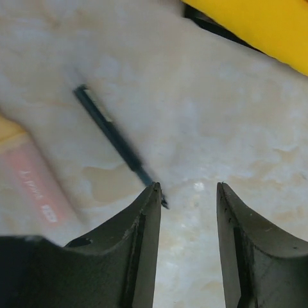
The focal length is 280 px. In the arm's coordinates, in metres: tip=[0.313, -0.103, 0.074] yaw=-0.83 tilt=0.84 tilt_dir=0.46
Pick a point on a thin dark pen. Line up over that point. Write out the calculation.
Thin dark pen: at (117, 143)
Going straight down, the gripper lands at: (164, 173)
Error right in the picture ≈ -0.034 m
Error up in the picture ≈ 0.023 m
Picture right, in the arm's axes = (cos(yaw), sin(yaw)) = (cos(-0.83), sin(-0.83)) = (0.675, -0.738)
Picture up, in the arm's axes = (-sin(yaw), cos(yaw)) = (0.738, 0.675)
Move = error right × picture right + error up × picture up = -0.034 × (0.675, -0.738) + 0.023 × (0.738, 0.675) = (-0.006, 0.041) m
Target = tip + move = (0.313, -0.103) + (-0.006, 0.041) = (0.307, -0.062) m
Distance to move = √((-0.006)² + 0.041²) = 0.041 m
Lined up already (within 0.02 m)? 0.041 ≥ 0.02, so no
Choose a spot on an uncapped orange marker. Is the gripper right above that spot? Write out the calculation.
Uncapped orange marker: at (26, 165)
Going straight down, the gripper lands at: (164, 173)
Error right in the picture ≈ -0.089 m
Error up in the picture ≈ 0.011 m
Picture right, in the arm's axes = (cos(yaw), sin(yaw)) = (cos(-0.83), sin(-0.83)) = (0.675, -0.738)
Picture up, in the arm's axes = (-sin(yaw), cos(yaw)) = (0.738, 0.675)
Move = error right × picture right + error up × picture up = -0.089 × (0.675, -0.738) + 0.011 × (0.738, 0.675) = (-0.052, 0.073) m
Target = tip + move = (0.313, -0.103) + (-0.052, 0.073) = (0.261, -0.030) m
Distance to move = √((-0.052)² + 0.073²) = 0.090 m
Lined up (within 0.02 m)? 0.090 ≥ 0.02, so no
